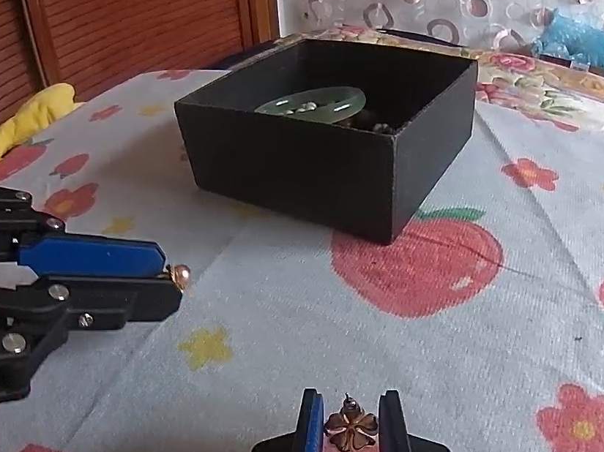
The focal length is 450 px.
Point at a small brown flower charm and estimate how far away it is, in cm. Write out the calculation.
Location: (351, 429)
Endpoints: (336, 448), (365, 412)
Span in pixels = sqrt((365 - 336)^2 + (448 - 412)^2) = 46 px
Actual span: about 1.4 cm
Distance = focal length * actual span / span in pixels = 450 * 1.4 / 46 = 13.7 cm
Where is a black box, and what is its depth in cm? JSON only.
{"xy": [354, 182], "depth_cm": 19.0}
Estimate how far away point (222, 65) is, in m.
1.086
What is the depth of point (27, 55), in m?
0.666
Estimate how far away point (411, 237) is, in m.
0.212
